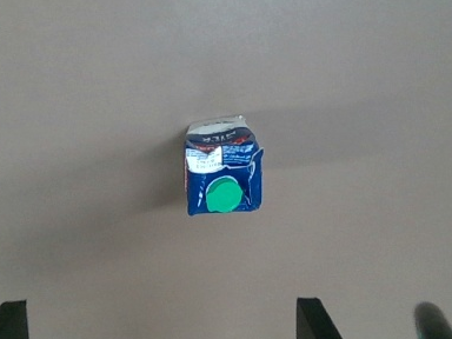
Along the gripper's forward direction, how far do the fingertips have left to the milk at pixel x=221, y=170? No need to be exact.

10 inches

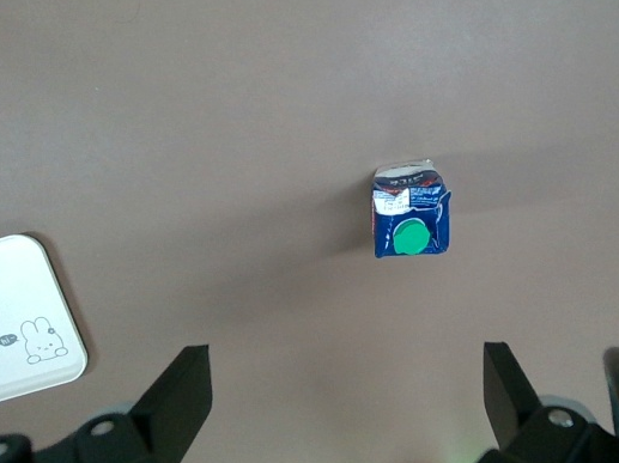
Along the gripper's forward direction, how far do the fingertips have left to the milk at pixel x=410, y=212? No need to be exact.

10 inches

